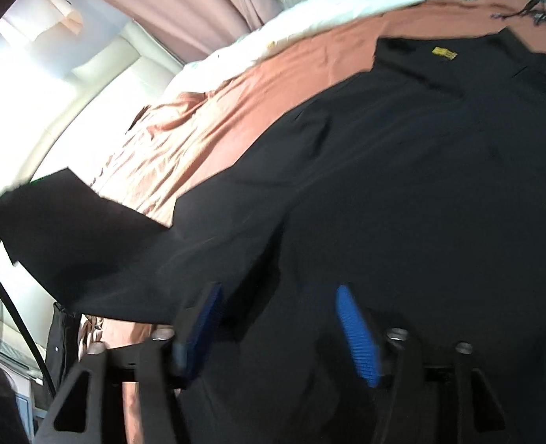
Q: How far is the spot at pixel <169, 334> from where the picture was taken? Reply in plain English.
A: The spot at pixel <169, 334> lies at roughly 0.070 meters from the camera.
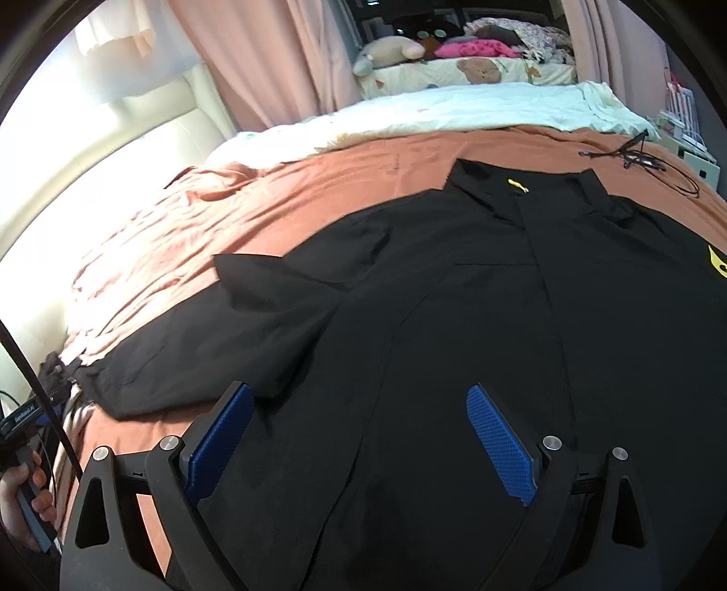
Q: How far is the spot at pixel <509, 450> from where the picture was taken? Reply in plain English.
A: The spot at pixel <509, 450> lies at roughly 0.075 meters from the camera.
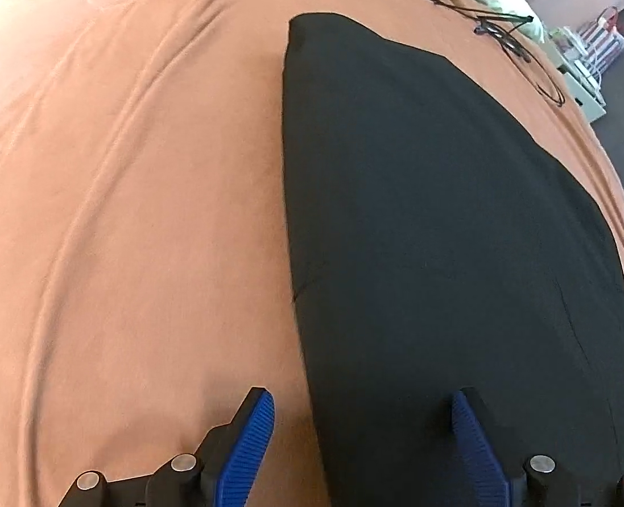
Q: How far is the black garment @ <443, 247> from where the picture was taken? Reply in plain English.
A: The black garment @ <443, 247> lies at roughly 0.152 meters from the camera.
